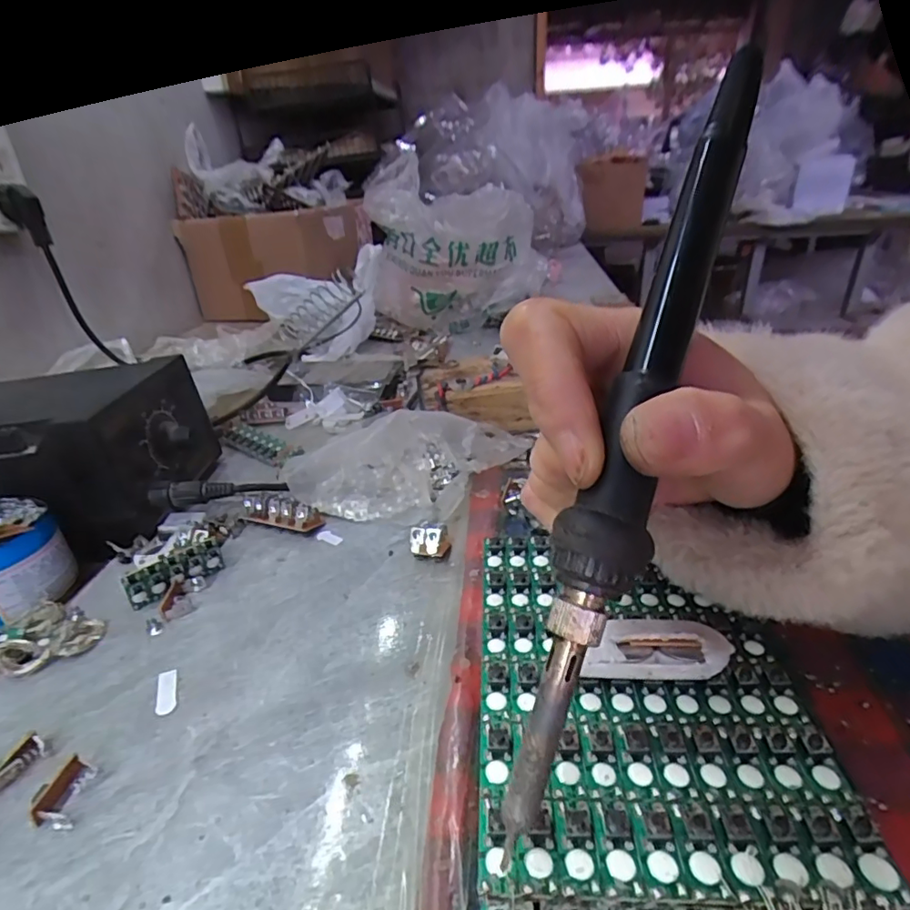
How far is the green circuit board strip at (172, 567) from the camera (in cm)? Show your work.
Edge pixels: (125, 593), (222, 545)
Actual size ≈ 5.6 cm
Apparent size = √((222 − 125)² + (593 − 545)²) = 108 px
Focal length ≈ 550 px
Distance = focal length × actual size / apparent size = 550 × 5.6 / 108 = 28.5 cm
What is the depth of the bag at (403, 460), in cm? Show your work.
Edge pixels: (282, 476), (525, 442)
Actual size ≈ 15.7 cm
Apparent size = √((525 − 282)² + (476 − 442)²) = 245 px
Distance = focal length × actual size / apparent size = 550 × 15.7 / 245 = 35.2 cm
